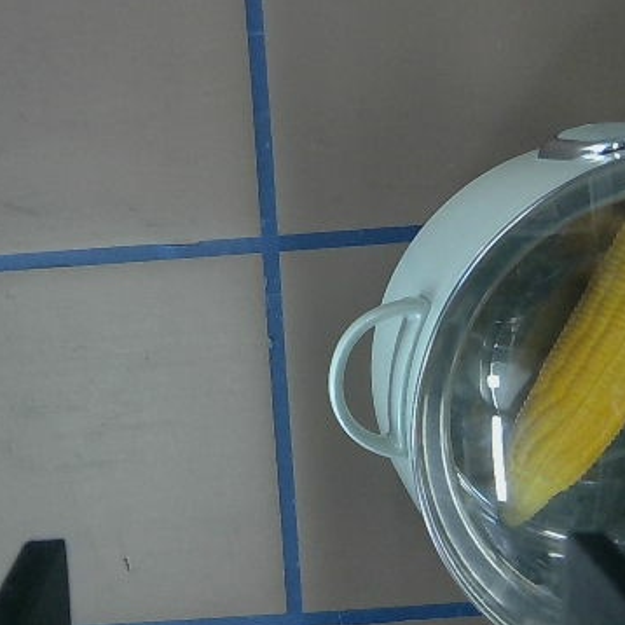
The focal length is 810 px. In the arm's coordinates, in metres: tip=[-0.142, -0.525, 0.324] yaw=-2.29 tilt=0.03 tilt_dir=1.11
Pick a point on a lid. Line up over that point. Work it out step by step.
Lid: at (507, 313)
Going straight down, the gripper lands at: (282, 299)
Error right in the image ≈ 0.119 m
Error up in the image ≈ -0.001 m
Image right, in the arm's axes = (cos(yaw), sin(yaw)) = (cos(-2.29), sin(-2.29)) = (-0.659, -0.752)
Image up, in the arm's axes = (-sin(yaw), cos(yaw)) = (0.752, -0.659)
Move = error right × image right + error up × image up = 0.119 × (-0.659, -0.752) + (-0.001) × (0.752, -0.659) = (-0.079, -0.089) m
New position = tip + move = (-0.142, -0.525) + (-0.079, -0.089) = (-0.221, -0.614) m
Length of the move = √((-0.079)² + (-0.089)²) = 0.119 m
Lined up already (within 0.02 m)? 0.119 ≥ 0.02, so no
